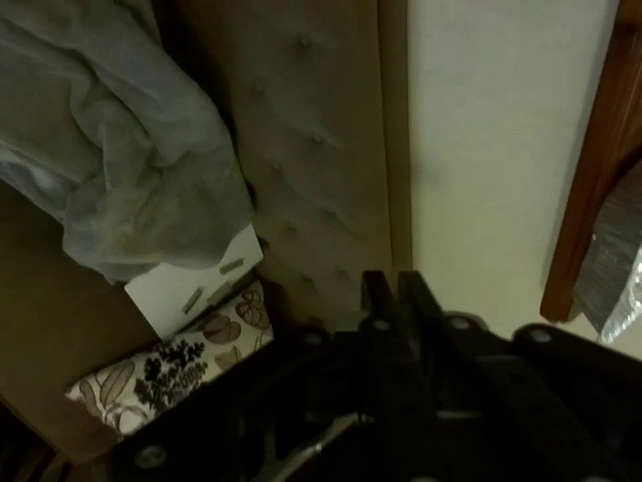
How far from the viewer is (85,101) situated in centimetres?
72.7

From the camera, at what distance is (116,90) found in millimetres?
739

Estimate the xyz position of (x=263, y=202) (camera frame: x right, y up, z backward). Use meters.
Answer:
(-0.127, 0.084, -1.067)

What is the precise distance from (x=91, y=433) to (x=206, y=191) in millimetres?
647

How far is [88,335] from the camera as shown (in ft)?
3.24

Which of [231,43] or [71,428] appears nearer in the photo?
[231,43]

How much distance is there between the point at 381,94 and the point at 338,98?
0.07 meters

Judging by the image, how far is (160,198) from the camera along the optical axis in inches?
33.01

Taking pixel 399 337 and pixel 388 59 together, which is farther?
pixel 388 59

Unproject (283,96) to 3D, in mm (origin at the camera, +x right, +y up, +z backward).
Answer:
(-64, 247, -840)

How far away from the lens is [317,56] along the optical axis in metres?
0.76

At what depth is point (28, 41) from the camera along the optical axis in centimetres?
64.2

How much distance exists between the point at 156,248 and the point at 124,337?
0.31m

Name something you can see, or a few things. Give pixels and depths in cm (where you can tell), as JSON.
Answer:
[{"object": "wooden ledge", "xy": [606, 167]}, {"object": "white board", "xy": [192, 288], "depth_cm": 107.5}]

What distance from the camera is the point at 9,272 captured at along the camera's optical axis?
2.718 ft

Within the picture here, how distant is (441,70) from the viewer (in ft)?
2.55

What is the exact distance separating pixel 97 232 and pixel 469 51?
0.62 metres

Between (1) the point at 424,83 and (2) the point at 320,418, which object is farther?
(1) the point at 424,83
